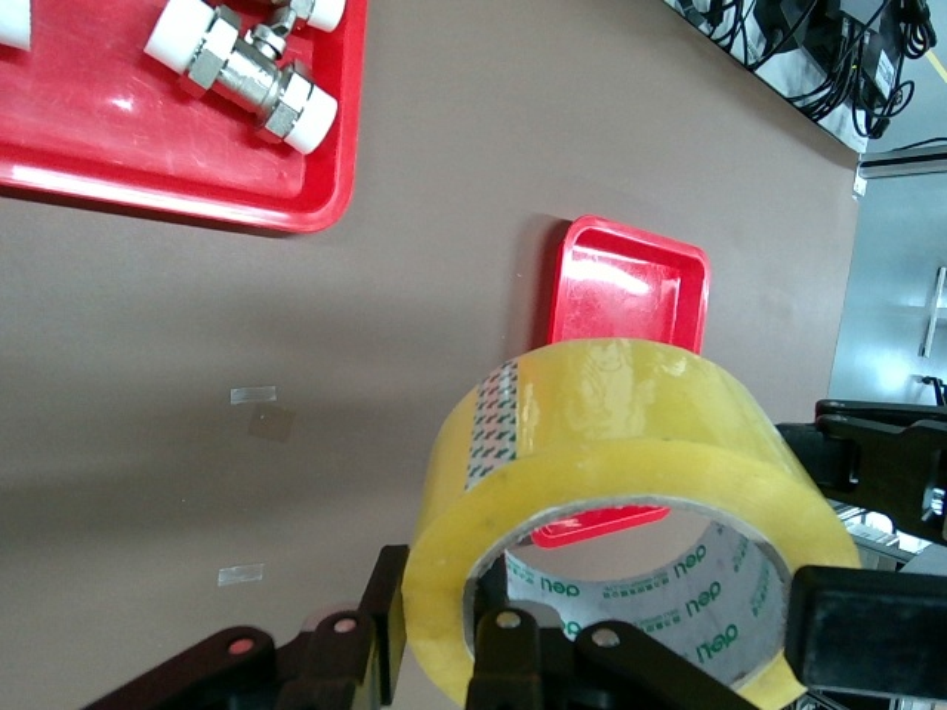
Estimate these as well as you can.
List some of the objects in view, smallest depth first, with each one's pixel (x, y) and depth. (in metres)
1. metal pipe valve: [201, 43], 0.315 m
2. small red tray: [86, 114], 0.318 m
3. small red tray: [613, 280], 0.632 m

